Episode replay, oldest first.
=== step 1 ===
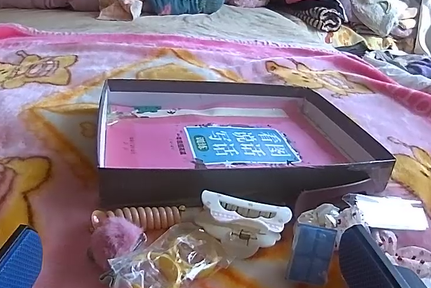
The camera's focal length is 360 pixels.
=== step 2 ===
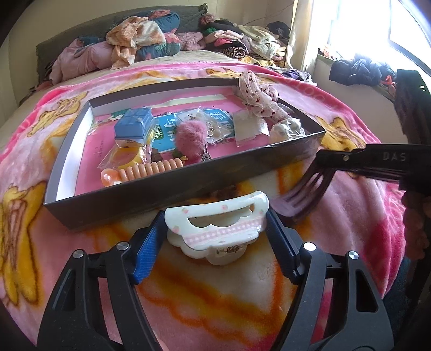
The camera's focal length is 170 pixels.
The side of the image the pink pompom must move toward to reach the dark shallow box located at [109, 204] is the left.
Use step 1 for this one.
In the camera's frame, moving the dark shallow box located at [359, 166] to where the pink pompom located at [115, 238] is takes 21.4 cm to the left, 3.6 cm down and 9.4 cm back.
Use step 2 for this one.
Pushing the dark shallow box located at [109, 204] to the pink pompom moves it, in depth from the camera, farther
